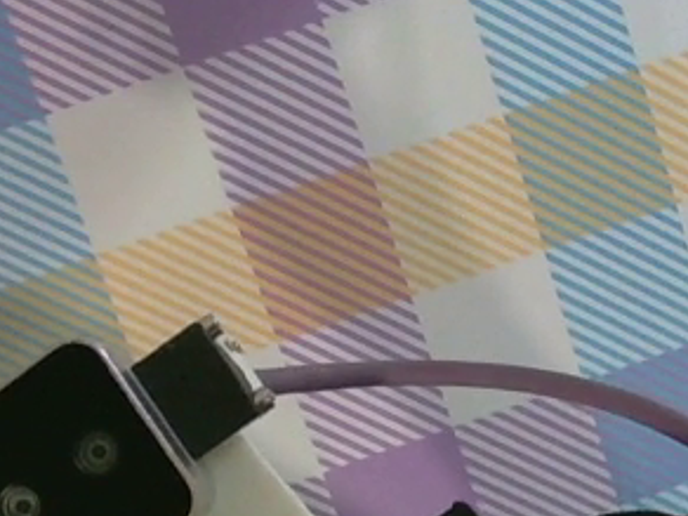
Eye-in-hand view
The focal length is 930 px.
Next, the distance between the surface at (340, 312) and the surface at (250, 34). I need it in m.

0.175 m

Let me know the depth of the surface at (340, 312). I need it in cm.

57.8 cm

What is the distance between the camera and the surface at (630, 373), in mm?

602 mm

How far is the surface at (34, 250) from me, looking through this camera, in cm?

55.2 cm

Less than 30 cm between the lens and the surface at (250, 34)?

No

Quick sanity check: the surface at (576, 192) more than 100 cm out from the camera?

No

